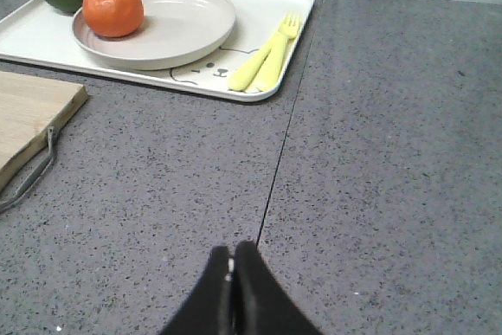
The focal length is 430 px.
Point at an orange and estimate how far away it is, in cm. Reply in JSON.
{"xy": [113, 5], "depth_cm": 50.0}
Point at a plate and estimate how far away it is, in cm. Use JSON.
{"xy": [190, 18], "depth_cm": 58.1}
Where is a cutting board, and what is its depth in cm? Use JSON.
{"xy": [5, 109], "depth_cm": 42.1}
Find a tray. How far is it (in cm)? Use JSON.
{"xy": [35, 35], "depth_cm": 55.3}
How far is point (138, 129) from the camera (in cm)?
42.1
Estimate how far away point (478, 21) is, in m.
0.565
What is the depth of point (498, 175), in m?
0.369
